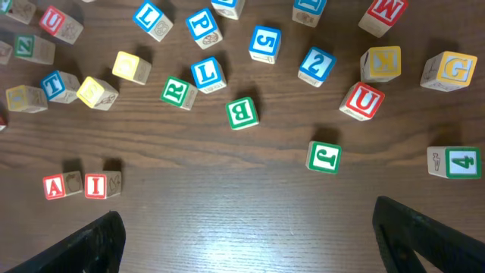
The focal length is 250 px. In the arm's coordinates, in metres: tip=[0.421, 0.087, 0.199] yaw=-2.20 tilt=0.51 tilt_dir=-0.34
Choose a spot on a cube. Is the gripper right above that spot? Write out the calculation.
Cube: pixel (449, 71)
Going straight down, the gripper lands at: (267, 174)
Offset right in the picture ~ 0.180 m
Offset up in the picture ~ 0.108 m
Picture right, in the arm's axes = (cos(yaw), sin(yaw)) = (cos(-2.20), sin(-2.20)) = (-0.589, -0.808)
Picture up, in the arm's axes = (-sin(yaw), cos(yaw)) = (0.808, -0.589)
Move = offset right * picture right + offset up * picture up = 0.180 * (-0.589, -0.808) + 0.108 * (0.808, -0.589) = (-0.019, -0.209) m
Target = tip + move = (0.421, 0.087) + (-0.019, -0.209) = (0.402, -0.122) m
Length of the move = sqrt((-0.019)**2 + (-0.209)**2) = 0.210 m
Lined up (within 0.02 m)? 0.210 >= 0.02, so no
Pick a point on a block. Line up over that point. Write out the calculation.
Block: pixel (319, 61)
Going straight down, the gripper lands at: (267, 174)
Offset right in the picture ~ 0.057 m
Offset up in the picture ~ 0.123 m
Picture right, in the arm's axes = (cos(yaw), sin(yaw)) = (cos(-2.20), sin(-2.20)) = (-0.589, -0.808)
Picture up, in the arm's axes = (-sin(yaw), cos(yaw)) = (0.808, -0.589)
Move = offset right * picture right + offset up * picture up = 0.057 * (-0.589, -0.808) + 0.123 * (0.808, -0.589) = (0.066, -0.119) m
Target = tip + move = (0.421, 0.087) + (0.066, -0.119) = (0.487, -0.032) m
Length of the move = sqrt(0.066**2 + (-0.119)**2) = 0.136 m
Lined up to begin with (within 0.02 m)? 0.136 >= 0.02, so no
